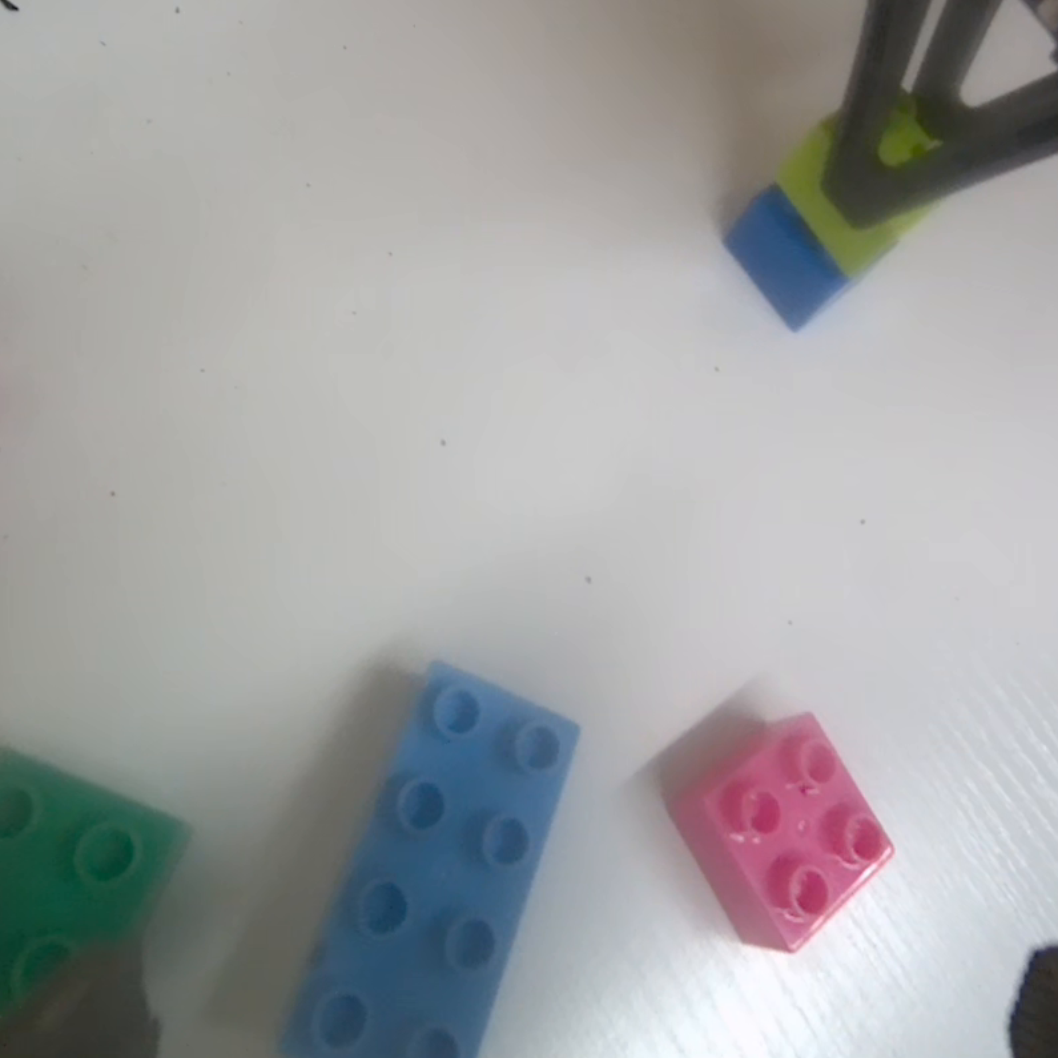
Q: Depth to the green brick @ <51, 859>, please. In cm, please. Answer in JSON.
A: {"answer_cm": 13.7}
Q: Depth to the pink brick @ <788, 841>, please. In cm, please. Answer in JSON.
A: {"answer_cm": 17.7}
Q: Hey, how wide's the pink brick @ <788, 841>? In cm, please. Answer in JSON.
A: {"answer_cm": 3.5}
